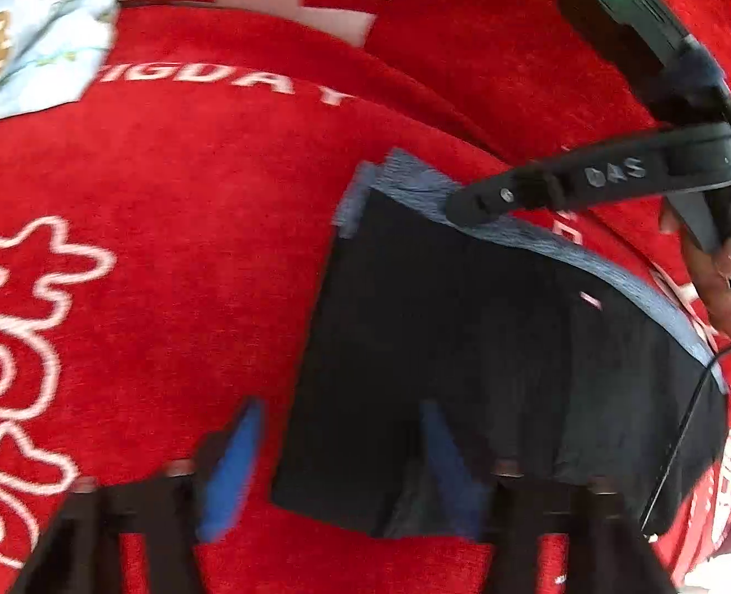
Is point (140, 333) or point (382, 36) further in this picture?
point (382, 36)

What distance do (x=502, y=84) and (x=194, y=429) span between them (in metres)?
0.269

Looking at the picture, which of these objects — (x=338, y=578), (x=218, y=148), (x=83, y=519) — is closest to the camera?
(x=83, y=519)

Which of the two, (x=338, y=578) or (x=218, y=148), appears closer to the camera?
(x=338, y=578)

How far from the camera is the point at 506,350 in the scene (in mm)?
147

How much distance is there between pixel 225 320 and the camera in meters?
0.123

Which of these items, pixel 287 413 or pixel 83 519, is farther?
pixel 287 413

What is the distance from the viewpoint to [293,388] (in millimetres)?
122

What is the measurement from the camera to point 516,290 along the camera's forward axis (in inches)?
6.31

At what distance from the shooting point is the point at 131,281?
115 mm

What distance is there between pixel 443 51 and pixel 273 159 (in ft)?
0.483

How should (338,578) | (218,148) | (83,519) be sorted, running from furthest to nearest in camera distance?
(218,148) → (338,578) → (83,519)

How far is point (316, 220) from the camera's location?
0.487ft

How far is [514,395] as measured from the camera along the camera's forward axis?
5.54 inches

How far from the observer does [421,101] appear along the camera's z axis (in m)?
0.203

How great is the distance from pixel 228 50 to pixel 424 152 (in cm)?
15.0

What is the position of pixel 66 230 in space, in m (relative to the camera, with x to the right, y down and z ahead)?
(-0.136, -0.033, 0.109)

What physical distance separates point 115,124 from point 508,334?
0.233 meters

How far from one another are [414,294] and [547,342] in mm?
76

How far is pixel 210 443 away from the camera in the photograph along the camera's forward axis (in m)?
0.085

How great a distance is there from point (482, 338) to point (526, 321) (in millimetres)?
30

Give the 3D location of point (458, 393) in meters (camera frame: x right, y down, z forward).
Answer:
(0.039, 0.040, 0.135)

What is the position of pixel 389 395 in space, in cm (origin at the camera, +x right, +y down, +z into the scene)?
(0.9, 3.8, 12.8)
